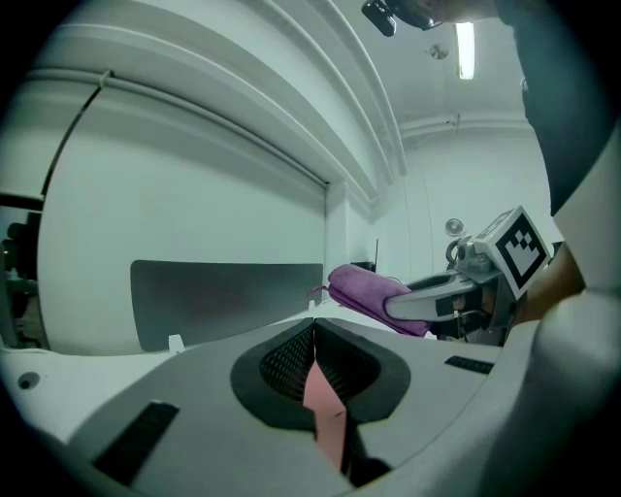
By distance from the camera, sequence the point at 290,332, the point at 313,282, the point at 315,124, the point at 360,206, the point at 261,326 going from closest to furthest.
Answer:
the point at 290,332 → the point at 261,326 → the point at 313,282 → the point at 315,124 → the point at 360,206

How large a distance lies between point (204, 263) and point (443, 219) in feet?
8.071

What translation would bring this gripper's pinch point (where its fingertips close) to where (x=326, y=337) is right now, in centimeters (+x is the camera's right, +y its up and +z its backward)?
(0.2, -0.7, 2.0)

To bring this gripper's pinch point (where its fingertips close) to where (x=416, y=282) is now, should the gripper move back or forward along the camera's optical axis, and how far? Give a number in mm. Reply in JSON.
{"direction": "forward", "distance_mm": 65}

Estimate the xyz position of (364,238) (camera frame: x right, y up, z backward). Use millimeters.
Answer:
(651, 118, -1756)

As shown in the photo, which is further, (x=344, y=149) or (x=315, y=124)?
(x=344, y=149)

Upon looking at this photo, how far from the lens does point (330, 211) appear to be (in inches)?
52.74

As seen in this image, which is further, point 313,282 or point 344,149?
point 344,149

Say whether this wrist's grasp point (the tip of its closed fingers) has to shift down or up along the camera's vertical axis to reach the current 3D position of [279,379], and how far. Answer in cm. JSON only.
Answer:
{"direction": "down", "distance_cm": 1.9}

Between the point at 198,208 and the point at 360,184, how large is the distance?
5.710 feet

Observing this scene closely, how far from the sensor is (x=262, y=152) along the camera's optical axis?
31.61 inches

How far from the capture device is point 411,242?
71.03 inches

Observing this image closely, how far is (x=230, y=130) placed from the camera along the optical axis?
0.619 m

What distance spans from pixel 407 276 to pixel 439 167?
66.65 inches

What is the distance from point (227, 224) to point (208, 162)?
12.69 inches

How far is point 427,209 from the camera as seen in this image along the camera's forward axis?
67.19 inches

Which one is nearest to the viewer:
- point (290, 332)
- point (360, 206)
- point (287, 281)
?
point (290, 332)

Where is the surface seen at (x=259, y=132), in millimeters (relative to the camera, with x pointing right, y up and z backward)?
(-315, 696, -720)

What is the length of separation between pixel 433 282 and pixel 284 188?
98.6 cm

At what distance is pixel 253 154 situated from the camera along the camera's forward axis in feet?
2.475

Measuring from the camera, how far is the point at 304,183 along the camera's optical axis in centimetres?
112.8

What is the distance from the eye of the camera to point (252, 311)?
46.0 centimetres

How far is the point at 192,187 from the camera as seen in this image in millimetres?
511

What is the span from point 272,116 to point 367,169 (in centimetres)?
136.4

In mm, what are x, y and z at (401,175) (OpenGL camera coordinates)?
(1045, 852, -1458)

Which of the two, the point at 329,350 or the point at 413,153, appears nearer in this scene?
the point at 329,350

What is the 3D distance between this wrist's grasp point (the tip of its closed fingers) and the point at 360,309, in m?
0.088
